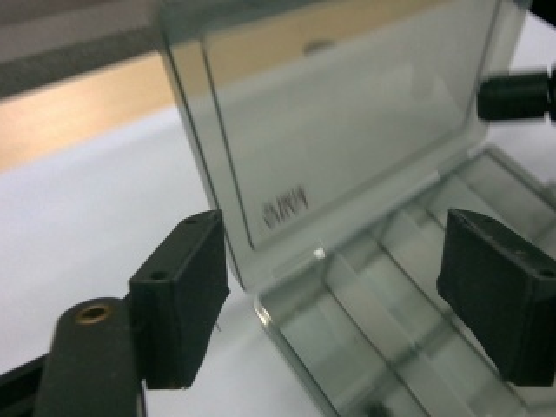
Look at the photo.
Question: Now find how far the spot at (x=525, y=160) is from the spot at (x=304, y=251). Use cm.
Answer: 22.5 cm

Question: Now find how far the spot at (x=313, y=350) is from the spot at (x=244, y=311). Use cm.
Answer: 4.6 cm

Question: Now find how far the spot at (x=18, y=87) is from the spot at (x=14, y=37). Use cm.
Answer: 25.2 cm

